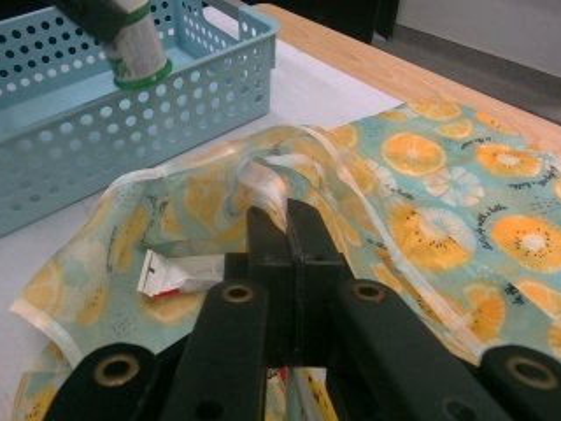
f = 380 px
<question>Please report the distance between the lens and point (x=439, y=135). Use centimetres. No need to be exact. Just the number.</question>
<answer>34</answer>
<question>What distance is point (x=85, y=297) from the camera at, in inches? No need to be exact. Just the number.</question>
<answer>8</answer>
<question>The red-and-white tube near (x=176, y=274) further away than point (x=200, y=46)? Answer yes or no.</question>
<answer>no</answer>
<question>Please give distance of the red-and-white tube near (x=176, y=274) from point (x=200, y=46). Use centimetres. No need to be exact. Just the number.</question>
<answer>31</answer>
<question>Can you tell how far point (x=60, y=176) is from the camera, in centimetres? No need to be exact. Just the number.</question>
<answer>28</answer>
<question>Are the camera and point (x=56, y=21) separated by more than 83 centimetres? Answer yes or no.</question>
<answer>no</answer>
